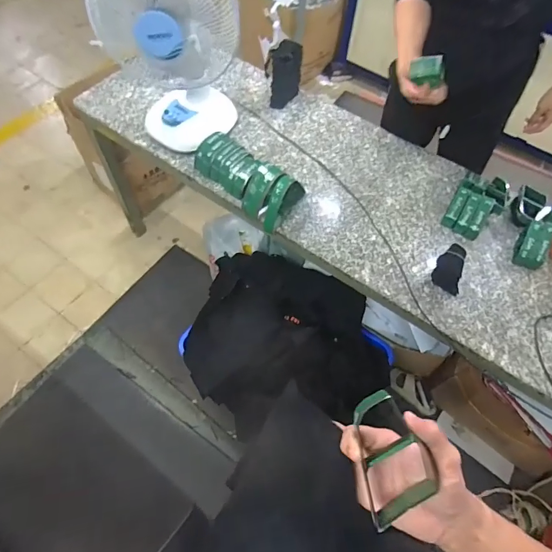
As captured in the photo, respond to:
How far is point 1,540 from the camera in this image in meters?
1.361

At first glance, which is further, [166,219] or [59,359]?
[166,219]

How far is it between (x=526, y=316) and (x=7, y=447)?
5.776ft

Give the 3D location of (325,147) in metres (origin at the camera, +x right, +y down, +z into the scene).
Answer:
(0.160, -0.417, 1.293)

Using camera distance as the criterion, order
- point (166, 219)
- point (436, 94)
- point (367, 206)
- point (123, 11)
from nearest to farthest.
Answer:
point (436, 94), point (123, 11), point (367, 206), point (166, 219)

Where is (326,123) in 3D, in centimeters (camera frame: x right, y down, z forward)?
(17.1, -51.7, 135.2)

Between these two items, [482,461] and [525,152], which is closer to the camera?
[482,461]

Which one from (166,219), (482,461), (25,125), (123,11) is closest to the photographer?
(123,11)

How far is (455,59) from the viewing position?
3.289 feet

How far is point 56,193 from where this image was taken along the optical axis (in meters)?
2.141

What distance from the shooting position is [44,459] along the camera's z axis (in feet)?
4.879

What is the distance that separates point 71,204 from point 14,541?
150.9 centimetres

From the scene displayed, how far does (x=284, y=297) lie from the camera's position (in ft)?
4.079

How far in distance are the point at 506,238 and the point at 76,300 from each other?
173.0 centimetres

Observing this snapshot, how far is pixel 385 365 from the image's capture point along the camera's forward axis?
130.2 centimetres

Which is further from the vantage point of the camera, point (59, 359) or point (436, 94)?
point (59, 359)

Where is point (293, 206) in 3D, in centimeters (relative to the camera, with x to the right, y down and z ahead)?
(5.1, -20.4, 116.4)

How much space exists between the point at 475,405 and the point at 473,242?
0.579m

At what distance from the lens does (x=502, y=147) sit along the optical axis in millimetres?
2282

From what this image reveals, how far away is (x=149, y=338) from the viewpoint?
5.517 ft

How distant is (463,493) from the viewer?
352mm

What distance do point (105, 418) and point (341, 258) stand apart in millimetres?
1141

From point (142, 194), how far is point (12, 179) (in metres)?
0.803
